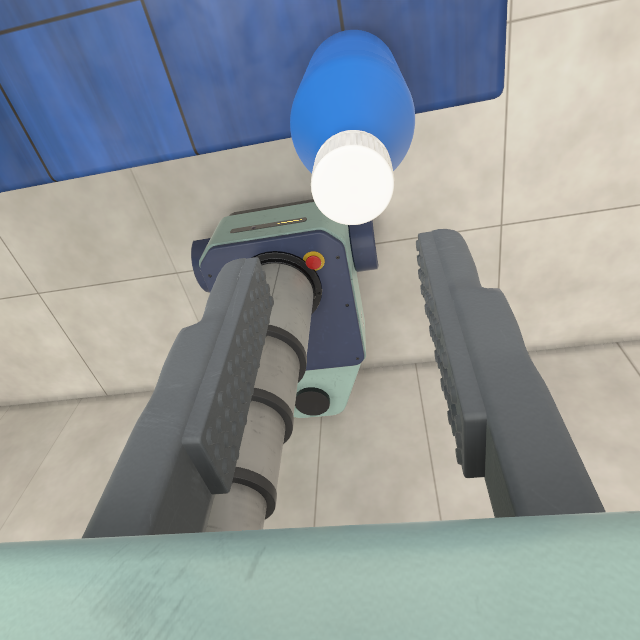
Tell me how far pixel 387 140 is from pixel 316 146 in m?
0.032

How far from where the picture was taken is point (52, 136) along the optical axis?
1.211 ft

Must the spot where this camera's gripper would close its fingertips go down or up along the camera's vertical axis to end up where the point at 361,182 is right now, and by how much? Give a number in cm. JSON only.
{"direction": "up", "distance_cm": 3.1}

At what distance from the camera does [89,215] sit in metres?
1.230

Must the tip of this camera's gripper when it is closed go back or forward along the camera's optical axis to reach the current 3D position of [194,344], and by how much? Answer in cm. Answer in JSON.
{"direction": "back", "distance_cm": 3.9}

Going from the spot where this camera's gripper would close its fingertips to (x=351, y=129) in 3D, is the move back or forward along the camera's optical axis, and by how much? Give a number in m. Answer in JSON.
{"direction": "forward", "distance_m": 0.059}

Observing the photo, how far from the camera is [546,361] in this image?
1.387 metres

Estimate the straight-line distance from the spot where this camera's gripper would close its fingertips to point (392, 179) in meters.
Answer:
0.055

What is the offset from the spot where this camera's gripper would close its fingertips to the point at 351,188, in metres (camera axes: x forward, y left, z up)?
(0.043, -0.006, 0.029)

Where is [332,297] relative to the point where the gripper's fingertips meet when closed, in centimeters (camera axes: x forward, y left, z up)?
(92.5, -2.2, 3.1)

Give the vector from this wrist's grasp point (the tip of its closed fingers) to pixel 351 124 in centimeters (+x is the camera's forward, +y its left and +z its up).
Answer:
(6.1, -0.7, 6.2)

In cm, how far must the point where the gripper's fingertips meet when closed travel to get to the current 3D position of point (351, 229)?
97.8

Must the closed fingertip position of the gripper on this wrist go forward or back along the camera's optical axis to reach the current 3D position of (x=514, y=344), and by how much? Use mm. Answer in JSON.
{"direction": "back", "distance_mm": 56}

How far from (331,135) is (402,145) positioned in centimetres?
4.6

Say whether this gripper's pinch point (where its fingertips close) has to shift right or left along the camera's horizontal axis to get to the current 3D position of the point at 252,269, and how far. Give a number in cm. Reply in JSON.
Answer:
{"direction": "left", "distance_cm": 2.3}

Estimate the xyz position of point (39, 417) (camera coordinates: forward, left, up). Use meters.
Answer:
(1.641, 0.999, -0.347)

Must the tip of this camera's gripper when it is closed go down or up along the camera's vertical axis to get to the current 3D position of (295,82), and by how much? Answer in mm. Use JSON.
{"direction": "up", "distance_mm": 152}

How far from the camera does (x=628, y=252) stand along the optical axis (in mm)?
1212

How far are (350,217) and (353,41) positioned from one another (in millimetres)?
141

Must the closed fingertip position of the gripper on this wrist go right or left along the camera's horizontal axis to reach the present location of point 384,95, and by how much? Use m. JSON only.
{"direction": "right", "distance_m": 0.023}
